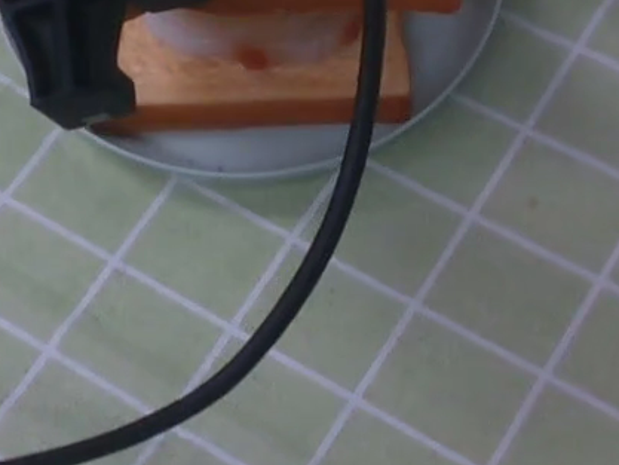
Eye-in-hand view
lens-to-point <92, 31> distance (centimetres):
35
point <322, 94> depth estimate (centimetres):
47
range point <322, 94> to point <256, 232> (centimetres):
5
